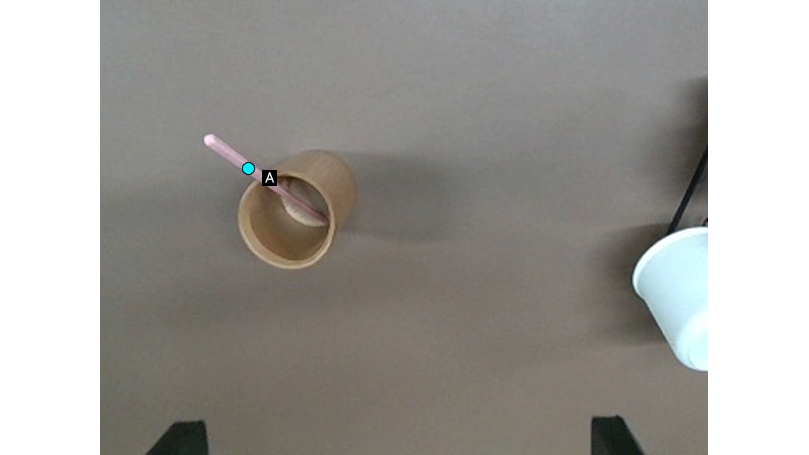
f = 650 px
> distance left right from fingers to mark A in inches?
5.2 in left
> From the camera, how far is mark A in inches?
19.0 in
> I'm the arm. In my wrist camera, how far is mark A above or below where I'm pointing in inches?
1.5 in up
